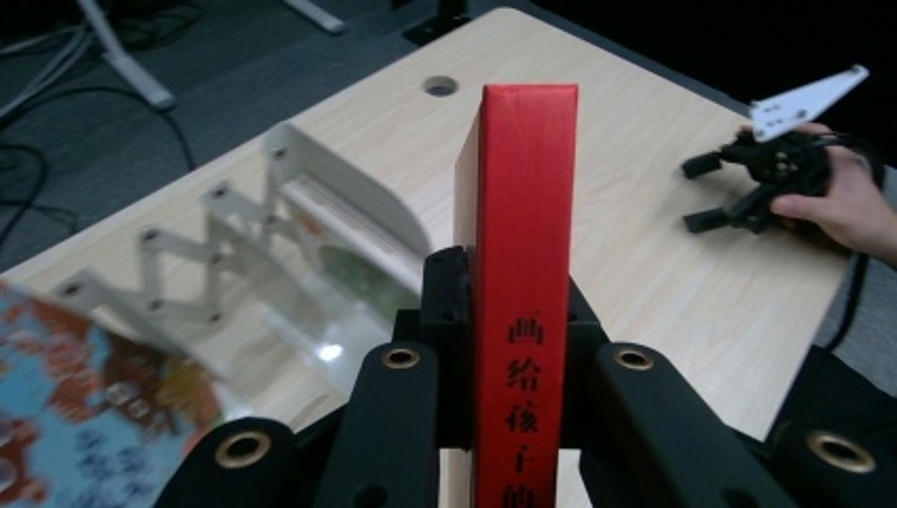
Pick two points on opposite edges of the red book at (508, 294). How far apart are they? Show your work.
True span ≈ 1.3 cm
Edges: (472, 293), (565, 298)
Span in pixels = √((565 − 472)² + (298 − 293)²) = 93 px
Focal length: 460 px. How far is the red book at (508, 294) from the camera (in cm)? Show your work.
Distance from the camera = focal length × true span ÷ span in pixels = 460 × 1.3 ÷ 93 = 6.4 cm
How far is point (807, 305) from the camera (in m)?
0.447
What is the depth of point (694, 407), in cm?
6.1
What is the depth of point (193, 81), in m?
1.669
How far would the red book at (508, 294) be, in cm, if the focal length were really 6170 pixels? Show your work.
Distance from the camera = focal length × true span ÷ span in pixels = 6170 × 1.3 ÷ 93 = 86.2 cm
